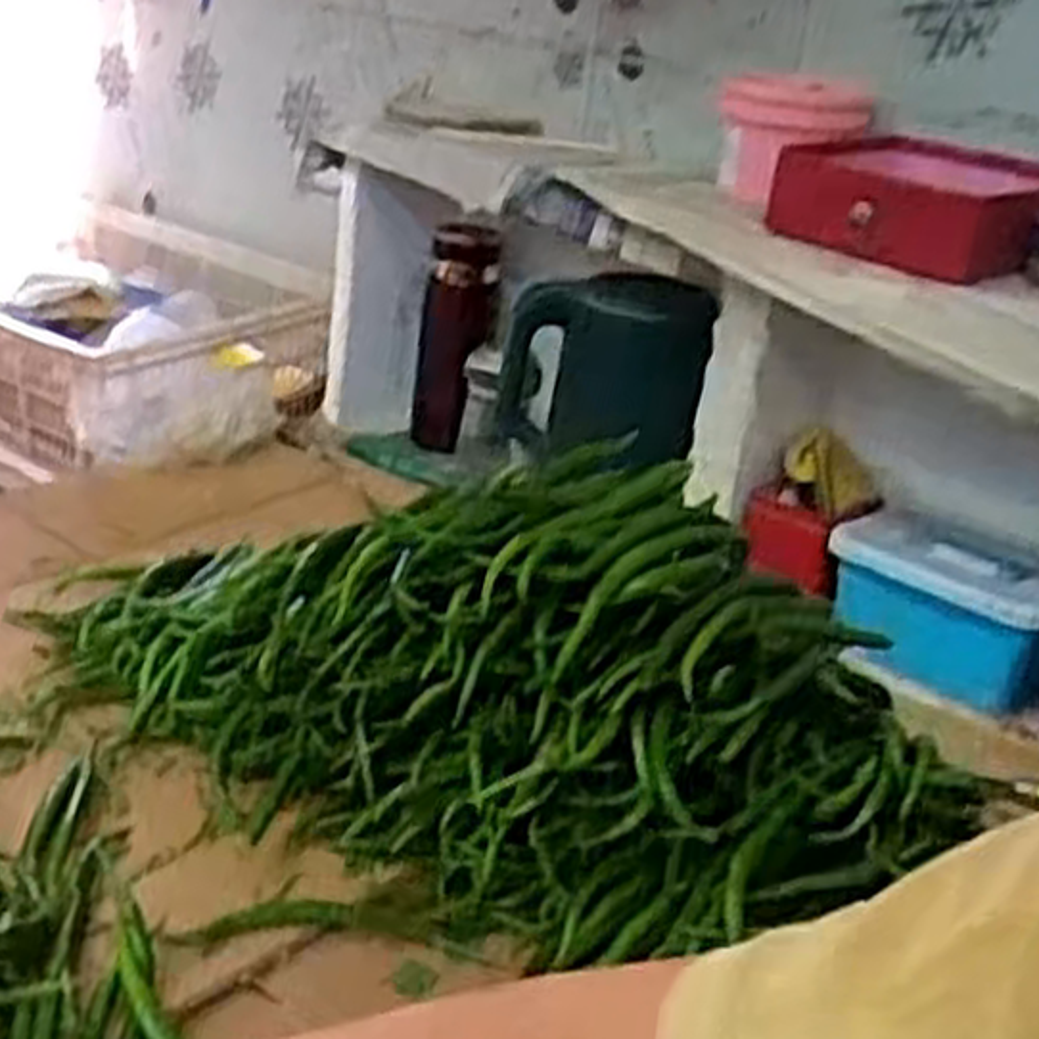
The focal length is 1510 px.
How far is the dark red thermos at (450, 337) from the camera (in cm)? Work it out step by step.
Opposite edges: (471, 219), (435, 453)
Physical size parallel to the image plane: about 23.8 cm
Apparent size = sqrt((471 - 435)^2 + (453 - 219)^2) = 237 px
Distance = focal length * physical size / apparent size = 1510 * 23.8 / 237 = 151.6 cm
